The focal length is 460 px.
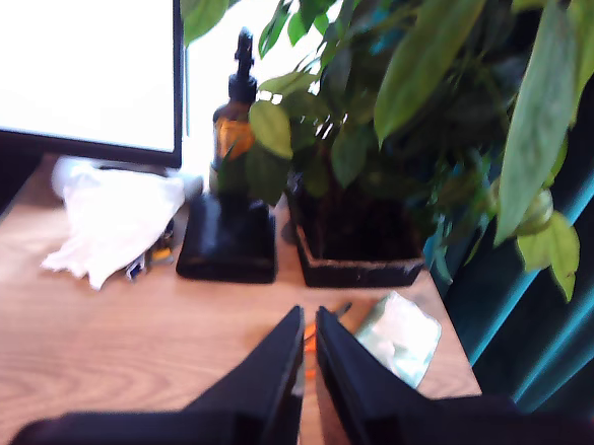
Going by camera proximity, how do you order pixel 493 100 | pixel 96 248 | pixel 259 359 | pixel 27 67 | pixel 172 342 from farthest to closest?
1. pixel 96 248
2. pixel 172 342
3. pixel 27 67
4. pixel 493 100
5. pixel 259 359

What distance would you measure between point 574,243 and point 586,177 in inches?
6.66

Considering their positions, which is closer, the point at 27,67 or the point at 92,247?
the point at 27,67

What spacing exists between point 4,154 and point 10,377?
303mm

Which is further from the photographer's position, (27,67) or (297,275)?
(297,275)

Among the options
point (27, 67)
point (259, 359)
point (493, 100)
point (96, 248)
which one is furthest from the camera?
point (96, 248)

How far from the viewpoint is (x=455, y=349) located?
43.8 cm

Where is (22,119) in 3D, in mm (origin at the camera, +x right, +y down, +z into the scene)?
(-219, -83, 374)

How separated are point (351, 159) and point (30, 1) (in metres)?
0.25

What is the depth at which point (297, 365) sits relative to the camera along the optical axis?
10.4 cm

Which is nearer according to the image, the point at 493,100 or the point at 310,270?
the point at 493,100

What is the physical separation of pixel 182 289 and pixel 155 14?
0.24 metres

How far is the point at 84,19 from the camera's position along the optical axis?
1.084ft

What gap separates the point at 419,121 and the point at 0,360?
0.37 m

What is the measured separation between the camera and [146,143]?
0.39m

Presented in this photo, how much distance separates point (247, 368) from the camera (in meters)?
0.09

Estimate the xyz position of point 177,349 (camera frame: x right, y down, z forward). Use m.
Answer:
(-0.101, 0.107, 0.391)

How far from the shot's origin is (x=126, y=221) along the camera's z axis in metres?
0.44

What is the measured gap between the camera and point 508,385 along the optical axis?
0.69 m

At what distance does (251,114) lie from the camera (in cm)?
37.8

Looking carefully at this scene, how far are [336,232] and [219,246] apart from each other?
0.13 m

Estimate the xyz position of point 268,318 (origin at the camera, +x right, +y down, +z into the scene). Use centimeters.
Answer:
(-2.6, 9.0, 42.9)

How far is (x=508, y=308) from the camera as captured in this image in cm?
62.0
